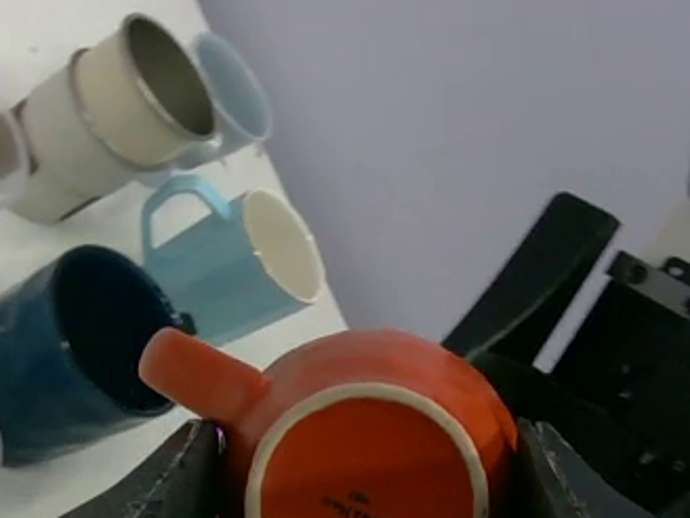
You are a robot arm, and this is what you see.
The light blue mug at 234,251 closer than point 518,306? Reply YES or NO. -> NO
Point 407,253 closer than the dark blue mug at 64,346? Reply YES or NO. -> NO
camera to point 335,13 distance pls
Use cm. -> about 87.4 cm
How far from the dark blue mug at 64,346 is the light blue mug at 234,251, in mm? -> about 154 mm
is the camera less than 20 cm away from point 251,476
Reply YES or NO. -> YES
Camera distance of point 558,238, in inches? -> about 9.2 in
